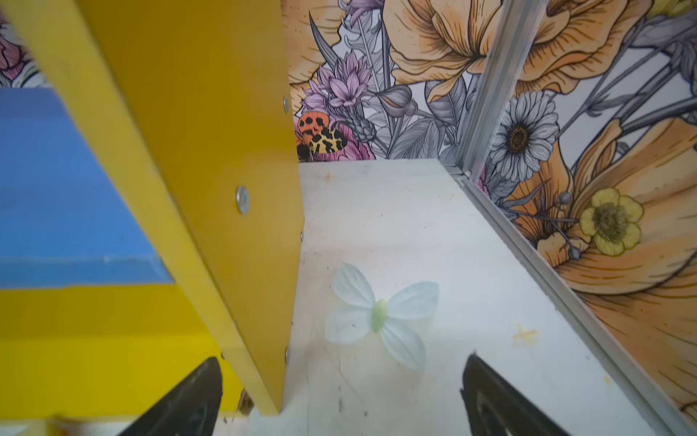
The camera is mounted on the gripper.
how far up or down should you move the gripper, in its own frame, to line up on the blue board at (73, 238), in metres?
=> Up: 0.050 metres.
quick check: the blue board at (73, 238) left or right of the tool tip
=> Left.
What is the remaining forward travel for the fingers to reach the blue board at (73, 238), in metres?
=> 0.009 metres.
